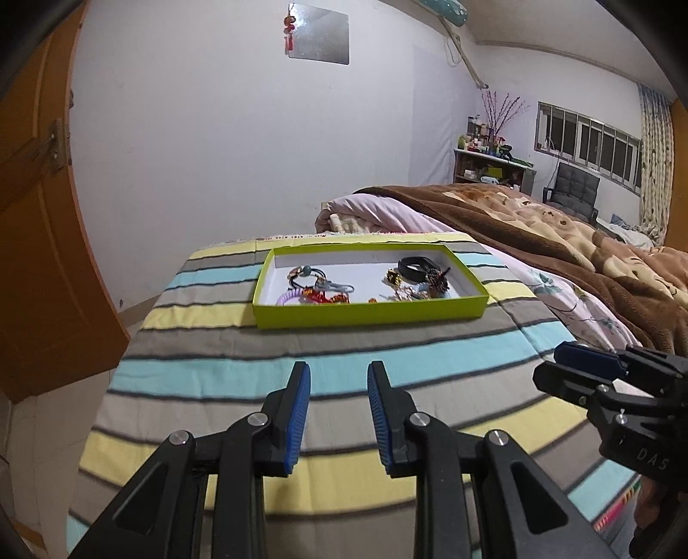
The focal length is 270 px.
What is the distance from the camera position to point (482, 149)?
6.533ft

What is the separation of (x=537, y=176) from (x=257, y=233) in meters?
2.520

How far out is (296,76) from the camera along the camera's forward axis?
99.1 centimetres

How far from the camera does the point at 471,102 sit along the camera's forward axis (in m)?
1.872

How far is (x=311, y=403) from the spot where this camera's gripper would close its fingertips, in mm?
103

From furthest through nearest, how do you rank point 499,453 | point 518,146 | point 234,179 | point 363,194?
point 518,146 > point 234,179 > point 363,194 > point 499,453

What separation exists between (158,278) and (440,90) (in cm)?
246.8

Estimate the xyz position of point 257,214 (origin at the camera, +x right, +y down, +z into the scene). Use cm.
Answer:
(-44.2, -45.4, 129.2)

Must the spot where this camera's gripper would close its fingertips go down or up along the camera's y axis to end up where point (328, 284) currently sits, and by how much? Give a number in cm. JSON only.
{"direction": "up", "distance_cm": 5.7}

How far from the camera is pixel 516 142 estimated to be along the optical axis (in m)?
1.827

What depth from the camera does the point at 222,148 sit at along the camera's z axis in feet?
3.280

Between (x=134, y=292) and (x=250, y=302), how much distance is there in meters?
1.154

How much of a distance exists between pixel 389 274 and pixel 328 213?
0.529 metres

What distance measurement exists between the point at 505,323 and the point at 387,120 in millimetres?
1716

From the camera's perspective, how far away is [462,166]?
2.151m

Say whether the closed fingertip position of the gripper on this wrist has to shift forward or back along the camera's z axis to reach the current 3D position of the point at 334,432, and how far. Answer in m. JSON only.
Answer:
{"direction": "forward", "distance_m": 0.062}

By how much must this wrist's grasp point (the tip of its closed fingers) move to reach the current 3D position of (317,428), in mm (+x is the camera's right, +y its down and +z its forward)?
(-19, 68, 65)

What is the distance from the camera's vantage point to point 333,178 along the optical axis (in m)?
1.469

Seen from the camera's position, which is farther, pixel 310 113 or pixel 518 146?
pixel 518 146

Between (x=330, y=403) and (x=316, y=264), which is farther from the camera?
(x=316, y=264)

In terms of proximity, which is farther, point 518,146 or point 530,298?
point 518,146

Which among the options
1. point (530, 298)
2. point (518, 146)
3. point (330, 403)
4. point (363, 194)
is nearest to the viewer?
point (330, 403)

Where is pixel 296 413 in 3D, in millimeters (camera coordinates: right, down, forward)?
(-16, 40, 88)

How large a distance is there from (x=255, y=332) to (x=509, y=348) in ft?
0.970

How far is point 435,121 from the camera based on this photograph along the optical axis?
1.729 m

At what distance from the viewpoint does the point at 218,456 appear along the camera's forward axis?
64mm

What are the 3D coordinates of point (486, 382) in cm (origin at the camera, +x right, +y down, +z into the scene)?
(14.5, 8.2, 22.6)
